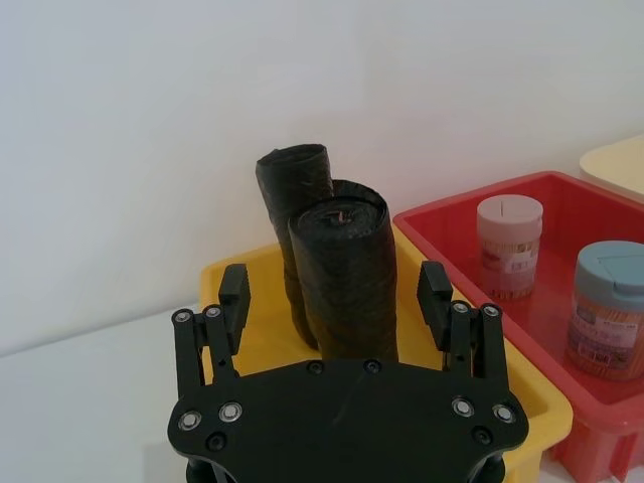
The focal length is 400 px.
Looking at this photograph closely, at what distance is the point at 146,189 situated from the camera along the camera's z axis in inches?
13.90

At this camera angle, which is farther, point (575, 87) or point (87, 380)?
point (575, 87)

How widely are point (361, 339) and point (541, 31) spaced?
39.1cm

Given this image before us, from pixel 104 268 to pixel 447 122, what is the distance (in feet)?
1.232

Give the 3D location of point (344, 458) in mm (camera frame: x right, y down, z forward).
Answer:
(6, 51, 94)

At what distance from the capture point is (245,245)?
0.404 meters

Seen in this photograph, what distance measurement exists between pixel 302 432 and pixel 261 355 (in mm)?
268

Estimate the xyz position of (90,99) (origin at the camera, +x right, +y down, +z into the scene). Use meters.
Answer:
(-0.184, -0.115, 0.313)

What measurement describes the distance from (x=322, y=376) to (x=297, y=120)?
0.976ft

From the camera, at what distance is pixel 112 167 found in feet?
1.105

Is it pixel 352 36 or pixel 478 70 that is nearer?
pixel 352 36

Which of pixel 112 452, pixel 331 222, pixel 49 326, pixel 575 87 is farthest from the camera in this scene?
pixel 575 87

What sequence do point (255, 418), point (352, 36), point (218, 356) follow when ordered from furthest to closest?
point (352, 36) > point (218, 356) > point (255, 418)

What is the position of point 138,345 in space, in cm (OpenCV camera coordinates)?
(-18.4, 10.3, 39.6)

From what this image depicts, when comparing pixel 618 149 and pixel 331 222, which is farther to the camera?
pixel 618 149

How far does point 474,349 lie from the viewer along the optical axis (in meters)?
0.144

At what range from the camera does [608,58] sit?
0.436 m

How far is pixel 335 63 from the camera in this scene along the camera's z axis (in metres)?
0.360

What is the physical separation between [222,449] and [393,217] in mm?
321

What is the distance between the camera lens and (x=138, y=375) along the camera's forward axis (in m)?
0.366

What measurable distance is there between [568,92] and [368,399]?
0.478 metres

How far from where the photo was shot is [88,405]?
344 mm

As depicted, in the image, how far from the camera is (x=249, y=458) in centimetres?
9.5
